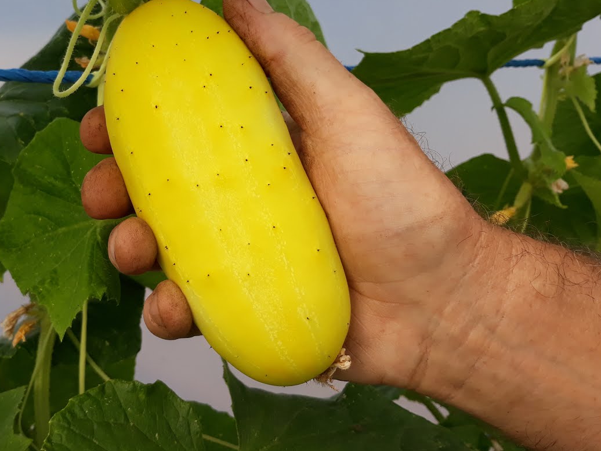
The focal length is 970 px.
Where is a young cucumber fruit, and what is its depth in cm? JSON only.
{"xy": [224, 192], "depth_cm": 33.8}
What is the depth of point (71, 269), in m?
0.424
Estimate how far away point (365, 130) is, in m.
0.389
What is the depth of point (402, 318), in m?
0.408
